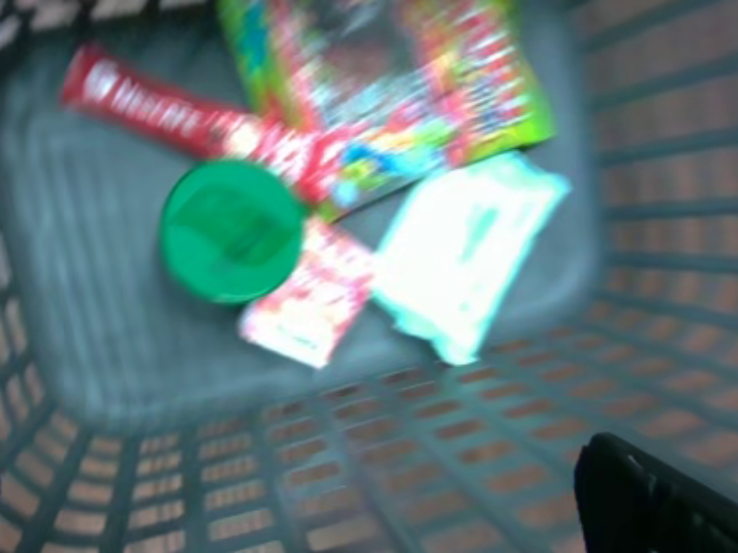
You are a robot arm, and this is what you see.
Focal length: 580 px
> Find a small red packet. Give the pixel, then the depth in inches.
310,290, 12.4 in
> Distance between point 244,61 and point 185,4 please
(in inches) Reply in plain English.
Taking depth into account, point 244,61 and point 185,4 are 1.7 in apart.
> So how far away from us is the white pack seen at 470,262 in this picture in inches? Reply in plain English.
Along the camera's viewing axis, the white pack seen at 470,262 is 13.7 in out.
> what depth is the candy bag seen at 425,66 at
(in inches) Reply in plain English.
The picture puts the candy bag seen at 425,66 at a depth of 12.7 in.
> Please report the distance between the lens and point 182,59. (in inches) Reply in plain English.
The depth at point 182,59 is 12.3 in.
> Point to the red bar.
141,105
